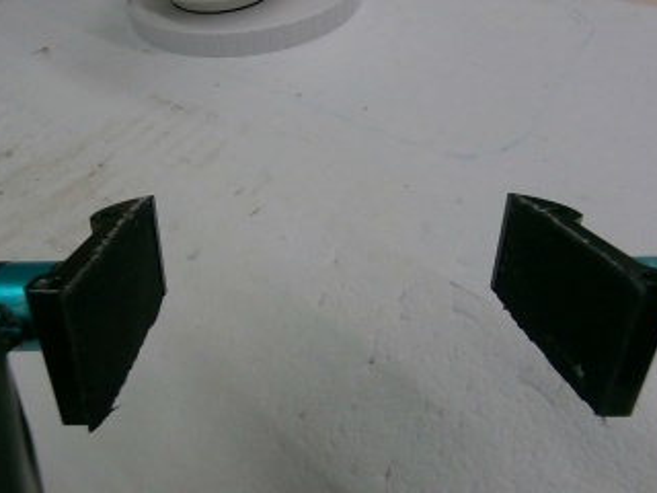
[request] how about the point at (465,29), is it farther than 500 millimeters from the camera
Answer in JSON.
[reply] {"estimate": false}
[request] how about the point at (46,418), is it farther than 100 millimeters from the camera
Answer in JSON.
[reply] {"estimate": true}
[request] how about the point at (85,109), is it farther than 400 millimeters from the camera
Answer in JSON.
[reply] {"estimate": false}
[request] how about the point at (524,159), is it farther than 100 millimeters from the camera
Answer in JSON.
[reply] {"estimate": true}
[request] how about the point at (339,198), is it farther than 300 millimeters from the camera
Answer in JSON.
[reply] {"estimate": false}
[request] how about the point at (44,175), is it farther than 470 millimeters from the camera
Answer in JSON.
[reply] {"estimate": false}
